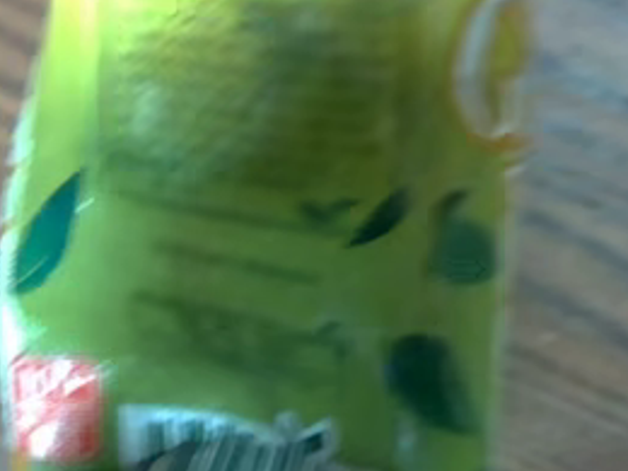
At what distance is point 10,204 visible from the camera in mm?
134

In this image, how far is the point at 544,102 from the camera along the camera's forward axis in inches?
4.83

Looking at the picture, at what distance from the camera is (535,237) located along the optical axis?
0.408 feet

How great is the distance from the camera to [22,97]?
0.132 m

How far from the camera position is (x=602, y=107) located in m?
0.122

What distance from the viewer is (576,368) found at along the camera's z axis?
0.125 meters

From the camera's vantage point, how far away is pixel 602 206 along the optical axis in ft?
0.403

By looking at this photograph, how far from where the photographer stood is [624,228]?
12.3 cm

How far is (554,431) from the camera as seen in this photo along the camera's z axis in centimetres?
12.7
